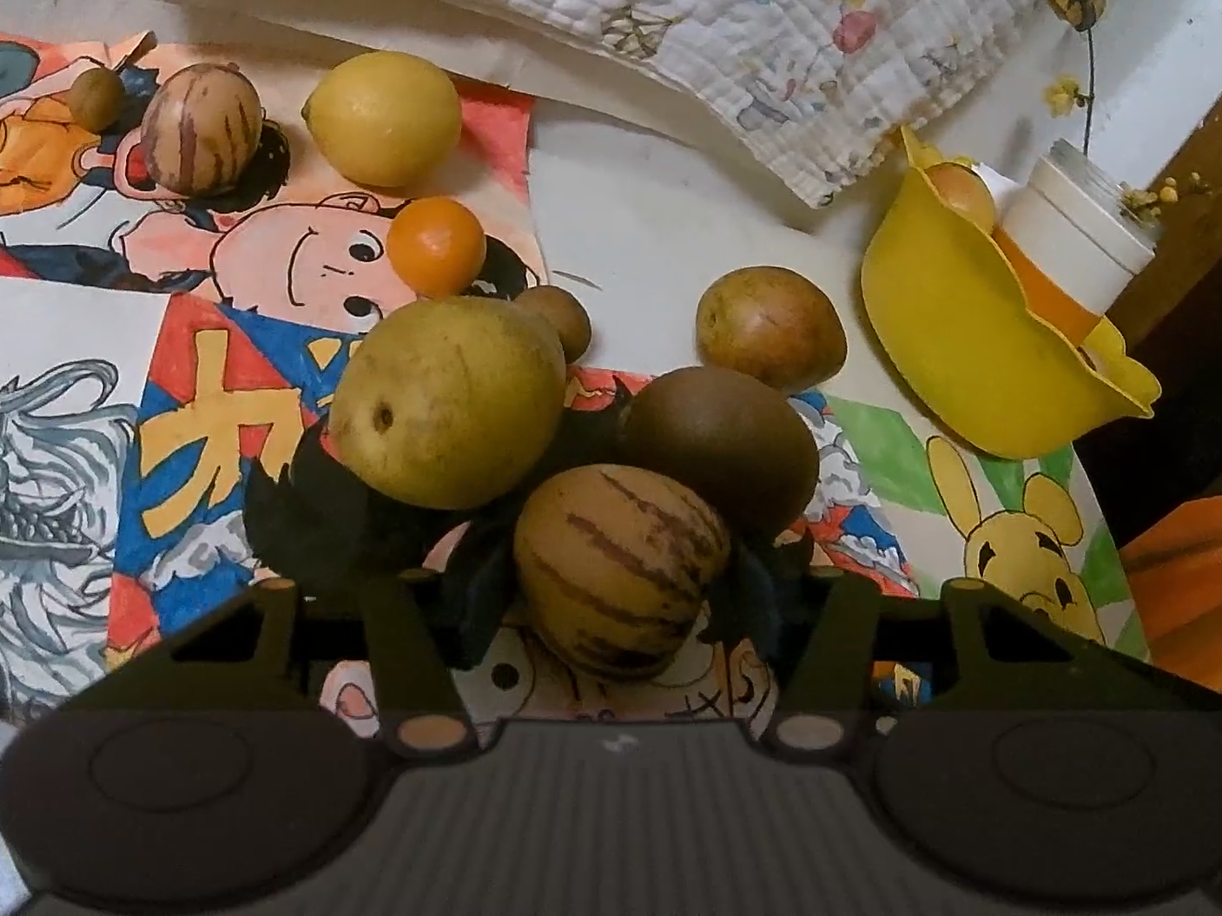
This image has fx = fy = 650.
**In the robot's view, is the striped melon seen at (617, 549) narrower than 20 millimeters?
(A) No
(B) Yes**
A

**Imagine the robot picked up the striped melon and placed it at the lemon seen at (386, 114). Would it have moved the object closer to the camera or farther from the camera?
(A) farther
(B) closer**
A

**In the image, should the lemon move up or down to reach the brown kiwi-like fruit seen at (718, 431)?
(A) up
(B) down**
B

**The brown kiwi-like fruit seen at (718, 431) is the target. Which way does the lemon have to move in the image to reach it, right or left?
(A) left
(B) right**
B

**quick one: in the image, would the lemon go down or up to get to the striped melon?
(A) up
(B) down**
B

**I need the striped melon at the lemon. Do I move it left or right in the picture?
(A) right
(B) left**
B

